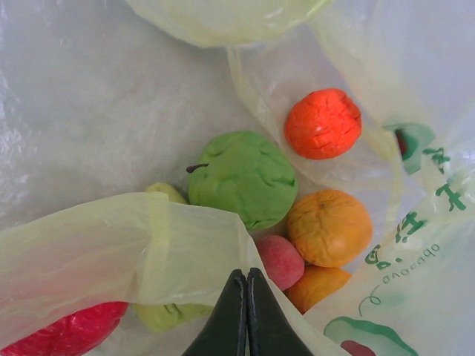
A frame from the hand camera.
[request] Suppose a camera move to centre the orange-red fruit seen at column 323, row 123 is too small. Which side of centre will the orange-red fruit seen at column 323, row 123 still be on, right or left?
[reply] right
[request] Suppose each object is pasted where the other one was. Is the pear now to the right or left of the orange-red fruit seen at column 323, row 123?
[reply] right
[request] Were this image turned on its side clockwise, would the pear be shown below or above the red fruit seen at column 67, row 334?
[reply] below
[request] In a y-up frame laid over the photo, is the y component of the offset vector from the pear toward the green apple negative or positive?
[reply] positive
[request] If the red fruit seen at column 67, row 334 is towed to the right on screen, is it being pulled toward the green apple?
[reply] yes
